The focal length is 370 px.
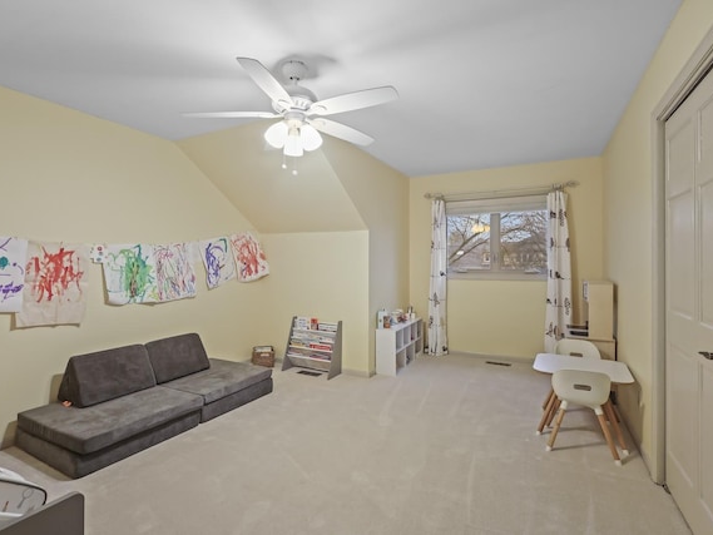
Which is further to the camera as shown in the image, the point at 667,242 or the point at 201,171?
the point at 201,171

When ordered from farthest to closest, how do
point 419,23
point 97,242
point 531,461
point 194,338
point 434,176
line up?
point 434,176 > point 194,338 > point 97,242 > point 531,461 > point 419,23

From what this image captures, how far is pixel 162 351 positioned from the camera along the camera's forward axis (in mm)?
3372

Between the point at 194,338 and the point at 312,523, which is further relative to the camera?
the point at 194,338

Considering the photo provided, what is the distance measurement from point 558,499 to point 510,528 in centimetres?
42

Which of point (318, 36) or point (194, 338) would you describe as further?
point (194, 338)

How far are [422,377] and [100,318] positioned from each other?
323 cm

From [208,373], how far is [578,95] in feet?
12.7

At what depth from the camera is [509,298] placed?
4825mm

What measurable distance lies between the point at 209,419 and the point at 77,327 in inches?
52.0

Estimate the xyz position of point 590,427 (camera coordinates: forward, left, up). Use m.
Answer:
(2.90, -1.82, -1.24)

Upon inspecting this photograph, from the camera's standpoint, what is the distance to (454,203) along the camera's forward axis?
511 cm

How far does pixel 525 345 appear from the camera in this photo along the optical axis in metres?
4.76

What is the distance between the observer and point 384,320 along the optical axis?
4.41 m

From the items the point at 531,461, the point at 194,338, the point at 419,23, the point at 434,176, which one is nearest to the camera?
the point at 419,23

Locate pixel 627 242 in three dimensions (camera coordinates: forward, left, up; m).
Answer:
(2.98, -2.15, 0.20)

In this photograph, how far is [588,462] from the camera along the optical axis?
2415mm

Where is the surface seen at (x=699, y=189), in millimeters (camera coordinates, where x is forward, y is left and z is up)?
(1718, -1567, 355)

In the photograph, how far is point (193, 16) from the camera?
1782mm

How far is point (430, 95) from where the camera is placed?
8.72ft

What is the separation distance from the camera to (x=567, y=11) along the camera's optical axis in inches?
70.4

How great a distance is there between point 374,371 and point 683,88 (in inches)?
139

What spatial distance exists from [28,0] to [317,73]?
1.42 metres
